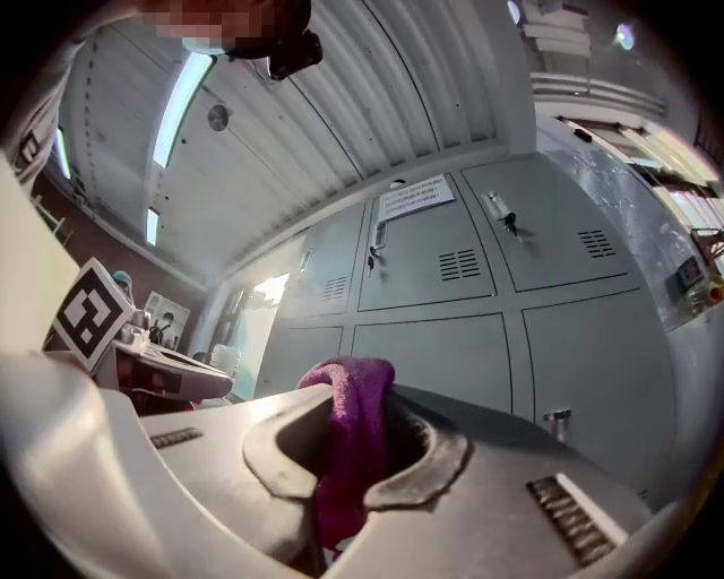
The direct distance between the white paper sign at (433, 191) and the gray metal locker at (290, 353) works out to 58.3 cm.
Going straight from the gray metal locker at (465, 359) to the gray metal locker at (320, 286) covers 38.0 cm.
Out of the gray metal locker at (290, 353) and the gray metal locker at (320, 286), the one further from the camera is the gray metal locker at (320, 286).
